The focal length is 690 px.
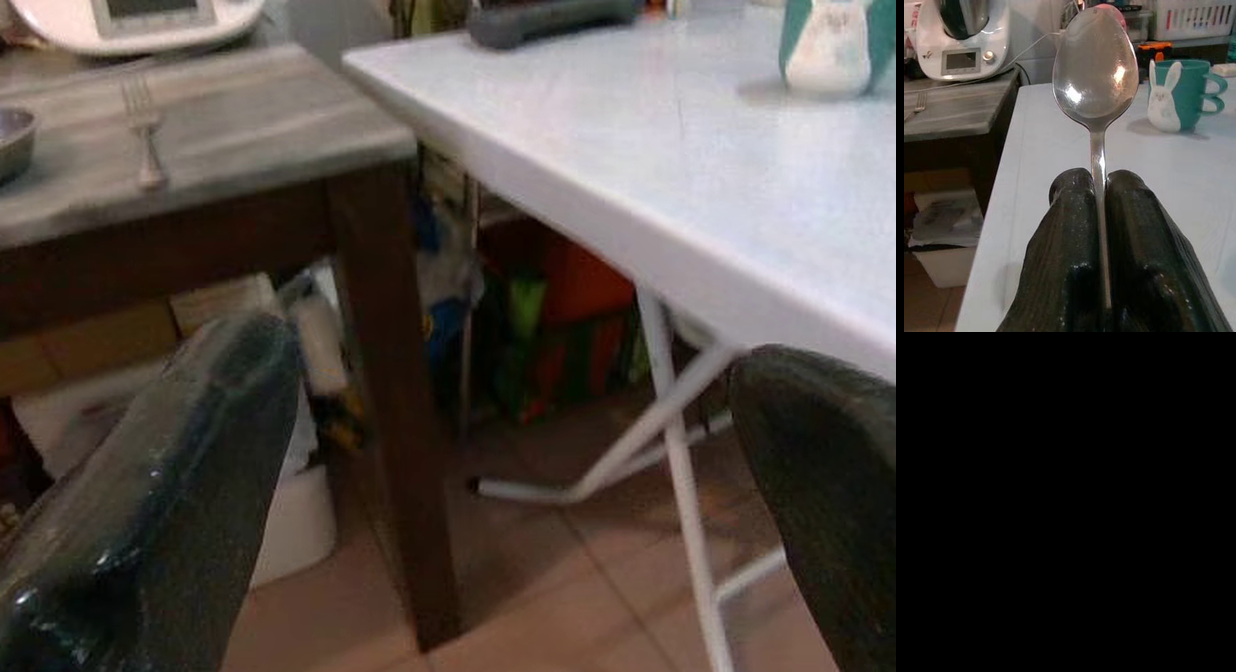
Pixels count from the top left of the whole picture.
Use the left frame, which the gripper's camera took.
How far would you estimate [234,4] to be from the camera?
0.754 m

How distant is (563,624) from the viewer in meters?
0.928

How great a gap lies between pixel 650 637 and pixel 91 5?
39.80 inches

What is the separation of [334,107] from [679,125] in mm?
276

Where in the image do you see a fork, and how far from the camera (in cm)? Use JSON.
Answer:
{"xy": [145, 127], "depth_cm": 54.5}

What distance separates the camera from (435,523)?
2.587ft

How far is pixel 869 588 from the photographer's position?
0.230 feet

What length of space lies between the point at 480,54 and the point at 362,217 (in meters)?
0.276

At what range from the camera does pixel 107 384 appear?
97.3 cm

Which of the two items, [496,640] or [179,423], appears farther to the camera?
[496,640]

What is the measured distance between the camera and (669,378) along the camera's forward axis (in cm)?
75.0

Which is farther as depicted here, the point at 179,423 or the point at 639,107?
the point at 639,107

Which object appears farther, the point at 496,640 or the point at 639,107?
the point at 496,640

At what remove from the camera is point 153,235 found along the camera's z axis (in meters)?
0.476

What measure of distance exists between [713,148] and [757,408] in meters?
0.377

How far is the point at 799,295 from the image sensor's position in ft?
0.918

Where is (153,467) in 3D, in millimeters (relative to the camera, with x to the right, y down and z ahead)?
(-27, 12, 64)

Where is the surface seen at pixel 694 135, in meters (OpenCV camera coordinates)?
(0.166, -0.135, 0.446)
